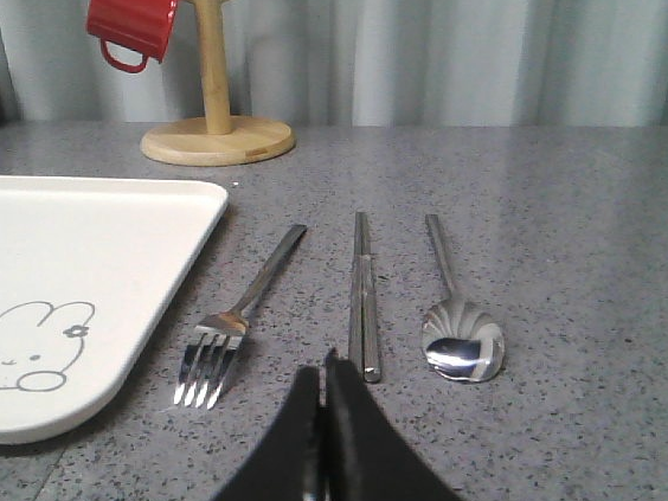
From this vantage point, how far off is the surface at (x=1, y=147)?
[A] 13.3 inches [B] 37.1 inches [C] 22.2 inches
C
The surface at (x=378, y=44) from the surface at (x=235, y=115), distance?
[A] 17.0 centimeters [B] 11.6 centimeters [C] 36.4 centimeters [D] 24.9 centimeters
A
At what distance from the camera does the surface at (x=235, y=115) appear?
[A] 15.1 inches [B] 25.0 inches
B
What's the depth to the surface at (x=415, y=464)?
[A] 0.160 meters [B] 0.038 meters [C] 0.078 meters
C
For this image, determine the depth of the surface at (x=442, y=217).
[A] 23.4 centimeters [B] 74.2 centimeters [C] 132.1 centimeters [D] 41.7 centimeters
D
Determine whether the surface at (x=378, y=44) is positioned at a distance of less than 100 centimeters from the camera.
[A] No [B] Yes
B
